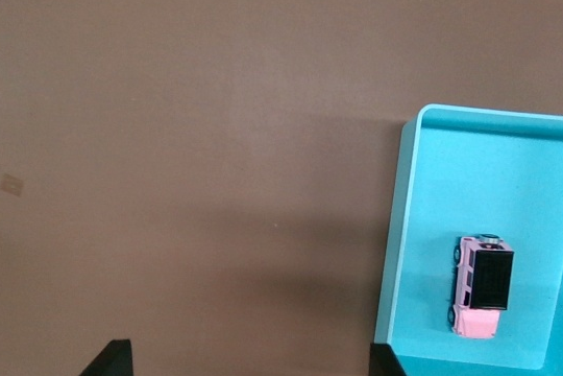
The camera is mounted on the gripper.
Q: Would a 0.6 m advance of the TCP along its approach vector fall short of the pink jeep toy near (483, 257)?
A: No
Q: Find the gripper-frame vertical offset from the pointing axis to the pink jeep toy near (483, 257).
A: 0.032 m down
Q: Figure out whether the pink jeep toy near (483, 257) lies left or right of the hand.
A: Right
